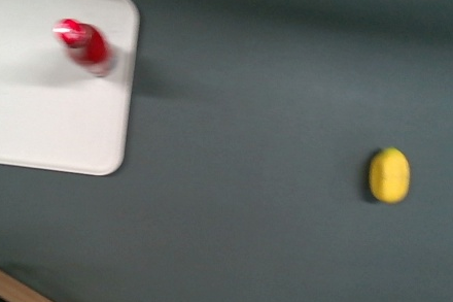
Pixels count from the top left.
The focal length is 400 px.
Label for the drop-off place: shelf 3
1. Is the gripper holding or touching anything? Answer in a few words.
Nothing that can be seen.
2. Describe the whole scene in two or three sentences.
A white, round-cornered flat object lies on a dark grey surface at the upper left, with a small red item on it. A yellow, rounded object sits alone on the grey surface at the right. The picture is a little blurry, and a bit of something brown shows in the bottom left corner.
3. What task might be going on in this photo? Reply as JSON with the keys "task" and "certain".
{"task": "possibly moving small objects on or off a flat surface", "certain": false}
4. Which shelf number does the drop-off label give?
The label gives shelf 3.
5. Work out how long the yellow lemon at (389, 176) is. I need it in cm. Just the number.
8.6
